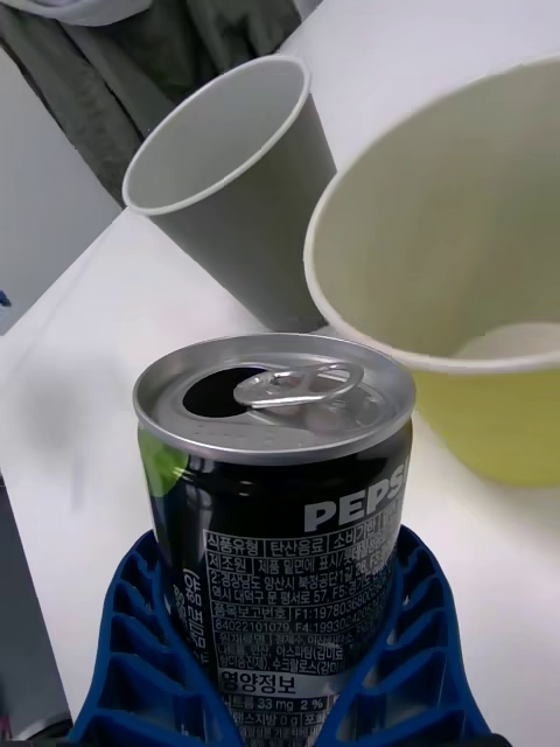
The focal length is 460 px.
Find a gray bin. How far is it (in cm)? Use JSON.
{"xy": [233, 176], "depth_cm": 34.1}
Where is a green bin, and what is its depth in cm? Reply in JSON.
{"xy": [468, 281], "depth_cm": 37.1}
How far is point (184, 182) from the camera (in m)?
0.49
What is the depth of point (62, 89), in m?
1.04
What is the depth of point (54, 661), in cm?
45.0
